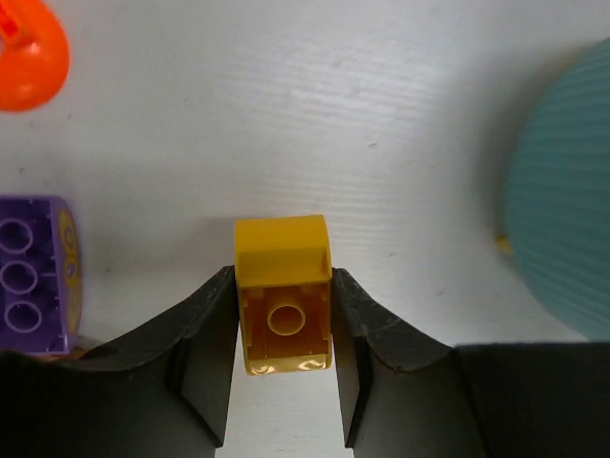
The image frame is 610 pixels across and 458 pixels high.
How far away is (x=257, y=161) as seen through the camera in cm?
17.8

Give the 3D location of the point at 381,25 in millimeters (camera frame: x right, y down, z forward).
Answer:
(33, -89, 175)

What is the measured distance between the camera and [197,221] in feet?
0.586

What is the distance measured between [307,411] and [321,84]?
0.161m

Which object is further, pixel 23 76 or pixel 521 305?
pixel 521 305

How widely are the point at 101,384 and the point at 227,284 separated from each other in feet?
0.257

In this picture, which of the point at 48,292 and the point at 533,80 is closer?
the point at 48,292

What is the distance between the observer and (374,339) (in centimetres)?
8.1

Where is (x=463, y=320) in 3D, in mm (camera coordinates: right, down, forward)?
(84, 49, 213)

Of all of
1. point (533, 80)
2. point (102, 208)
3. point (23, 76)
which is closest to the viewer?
point (23, 76)

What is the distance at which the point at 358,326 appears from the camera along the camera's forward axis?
0.089m

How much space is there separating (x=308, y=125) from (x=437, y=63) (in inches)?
2.60

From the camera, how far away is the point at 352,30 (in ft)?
0.570

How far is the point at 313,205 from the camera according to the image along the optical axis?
0.611ft

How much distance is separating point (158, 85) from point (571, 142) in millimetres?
159

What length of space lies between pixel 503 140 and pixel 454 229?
0.161 feet

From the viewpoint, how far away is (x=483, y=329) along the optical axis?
21.6 centimetres

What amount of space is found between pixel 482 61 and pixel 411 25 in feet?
0.125

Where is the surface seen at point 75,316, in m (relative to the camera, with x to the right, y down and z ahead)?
(-0.096, 0.037, 0.166)

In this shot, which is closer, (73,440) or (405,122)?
(73,440)

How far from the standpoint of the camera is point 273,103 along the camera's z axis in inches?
6.85

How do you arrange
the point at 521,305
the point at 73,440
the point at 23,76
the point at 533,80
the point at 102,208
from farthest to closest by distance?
the point at 521,305, the point at 533,80, the point at 102,208, the point at 23,76, the point at 73,440

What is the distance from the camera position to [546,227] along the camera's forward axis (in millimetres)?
153
